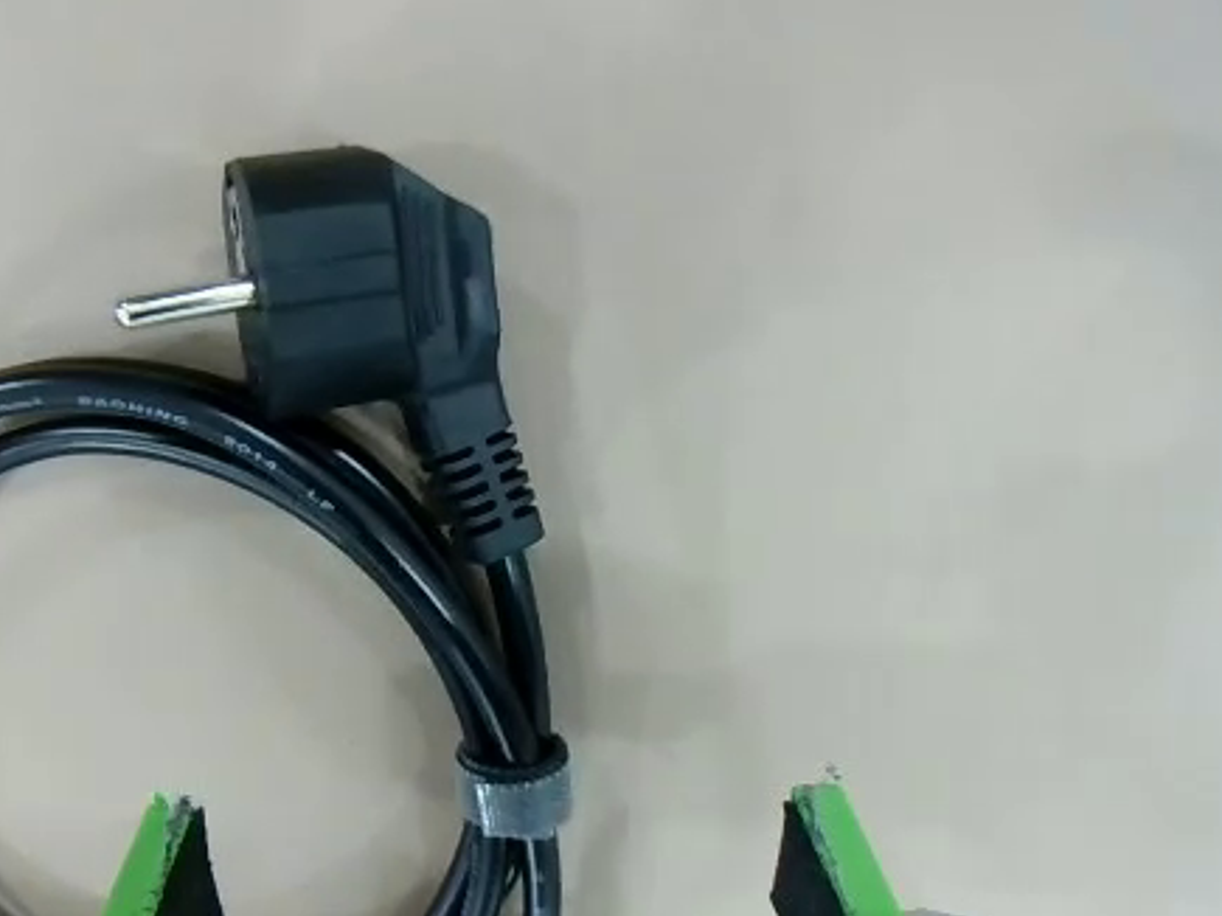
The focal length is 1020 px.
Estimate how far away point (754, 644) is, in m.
0.174
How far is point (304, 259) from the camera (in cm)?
12.8
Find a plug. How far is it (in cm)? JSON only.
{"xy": [360, 296], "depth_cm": 13.1}
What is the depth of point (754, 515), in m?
0.167
